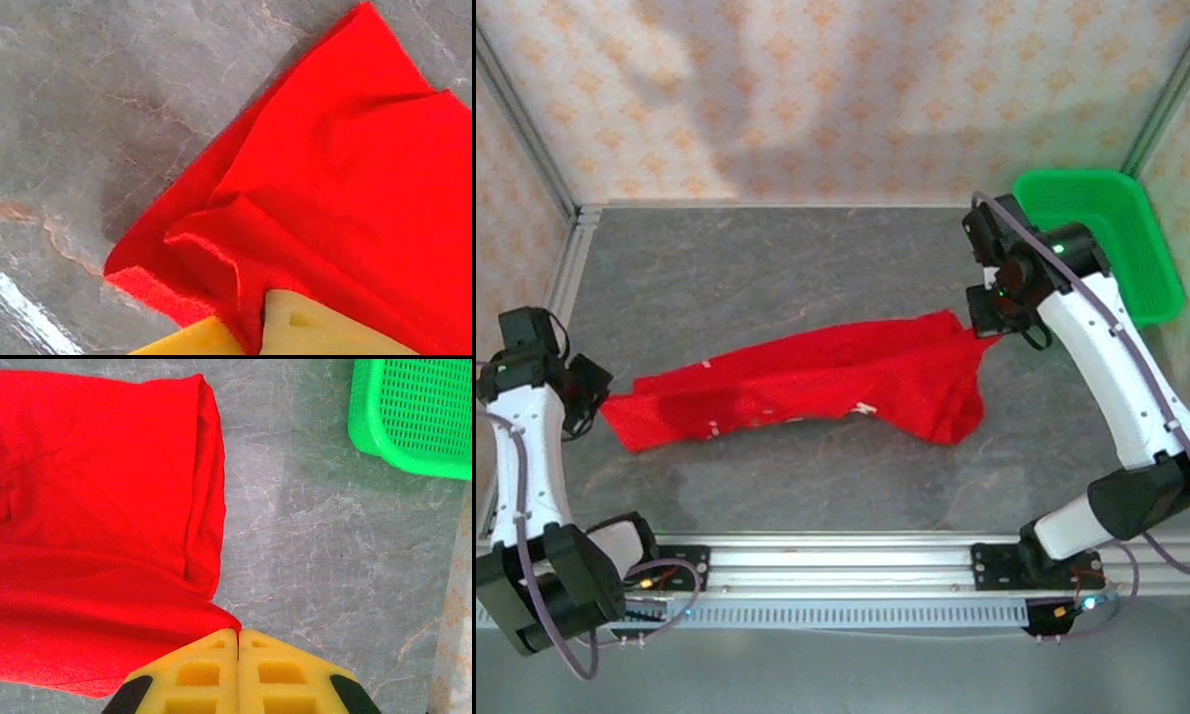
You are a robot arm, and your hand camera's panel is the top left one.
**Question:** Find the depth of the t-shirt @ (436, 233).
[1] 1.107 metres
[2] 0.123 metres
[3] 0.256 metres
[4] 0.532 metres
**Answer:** [3]

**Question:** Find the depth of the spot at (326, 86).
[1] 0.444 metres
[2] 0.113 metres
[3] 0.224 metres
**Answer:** [3]

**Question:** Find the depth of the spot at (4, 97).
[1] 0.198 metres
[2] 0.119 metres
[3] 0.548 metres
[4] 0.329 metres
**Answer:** [1]

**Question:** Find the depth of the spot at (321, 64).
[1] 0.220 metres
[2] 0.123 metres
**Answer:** [1]

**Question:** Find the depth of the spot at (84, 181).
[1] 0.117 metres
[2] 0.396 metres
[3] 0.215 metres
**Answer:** [3]

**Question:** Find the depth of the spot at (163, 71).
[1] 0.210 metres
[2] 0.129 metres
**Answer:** [1]

